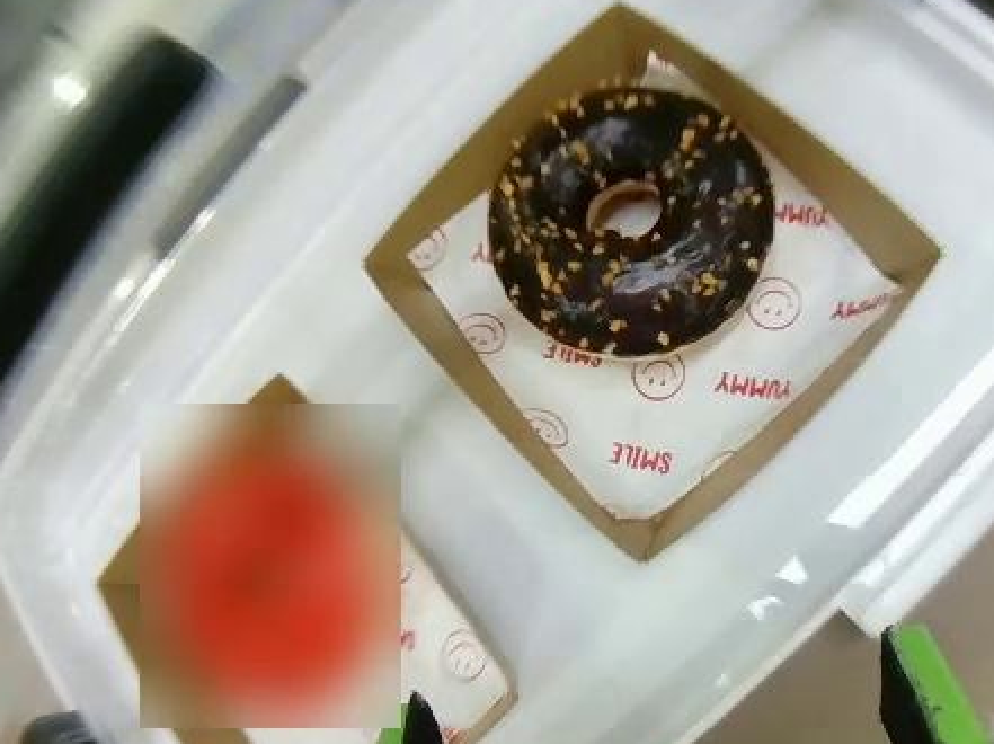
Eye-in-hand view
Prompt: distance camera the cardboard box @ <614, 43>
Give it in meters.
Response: 0.275 m

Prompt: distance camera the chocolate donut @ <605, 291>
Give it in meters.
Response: 0.250 m

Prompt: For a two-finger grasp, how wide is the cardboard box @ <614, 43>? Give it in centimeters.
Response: 14.9 cm

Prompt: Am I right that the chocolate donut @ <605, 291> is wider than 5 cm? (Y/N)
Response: Y

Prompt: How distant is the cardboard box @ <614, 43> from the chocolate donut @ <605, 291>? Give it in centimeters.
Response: 9.9 cm

